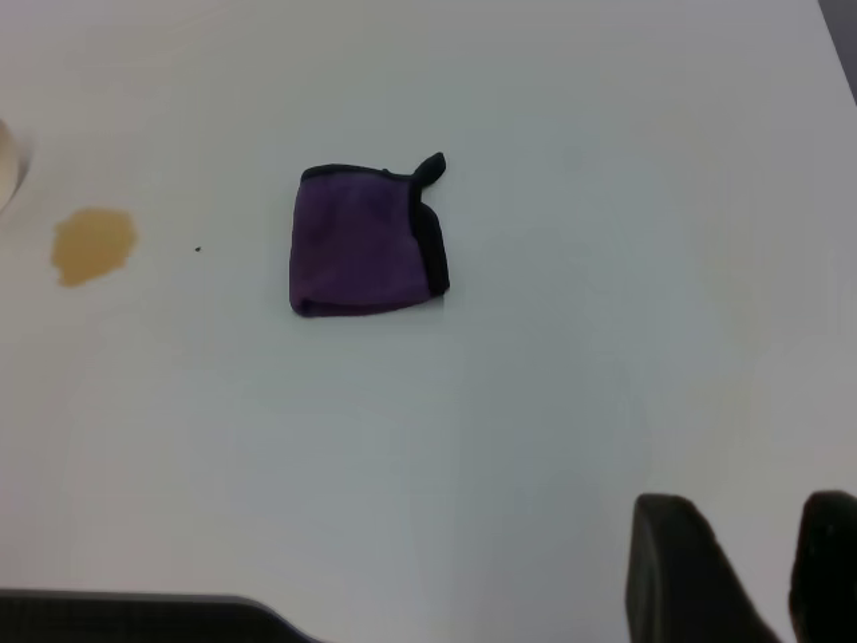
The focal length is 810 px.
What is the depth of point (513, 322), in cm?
56.2
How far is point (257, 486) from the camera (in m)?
0.496
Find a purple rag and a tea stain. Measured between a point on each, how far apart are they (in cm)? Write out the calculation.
Purple rag: pixel (359, 241), depth ≈ 57.6 cm
Tea stain: pixel (93, 245), depth ≈ 59.4 cm
Difference in the image plane ≈ 19.4 cm
Depth difference = 59.4 − 57.6 = 1.8 cm
Straight-line distance = √(difference in the image plane² + depth difference²) = √(19.4² + 1.8²) = 19.5 cm
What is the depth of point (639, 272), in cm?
58.6
